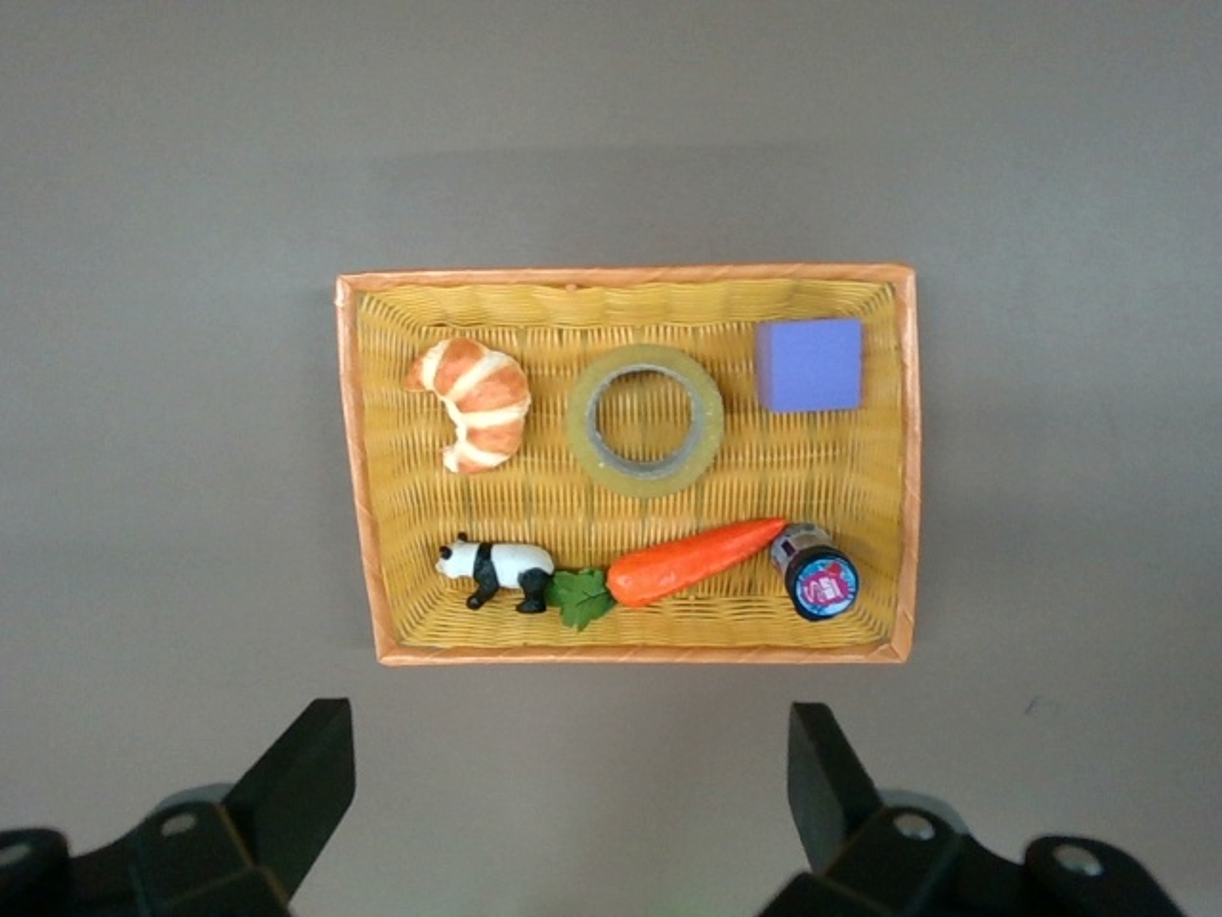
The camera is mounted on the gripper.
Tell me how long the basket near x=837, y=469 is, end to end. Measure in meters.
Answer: 0.399 m.
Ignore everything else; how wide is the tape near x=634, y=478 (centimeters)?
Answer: 11.0 cm.
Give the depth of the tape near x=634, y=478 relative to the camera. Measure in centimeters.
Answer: 53.1 cm.
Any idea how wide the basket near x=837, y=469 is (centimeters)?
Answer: 27.7 cm.
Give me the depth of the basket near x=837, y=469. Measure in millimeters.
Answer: 572 mm.
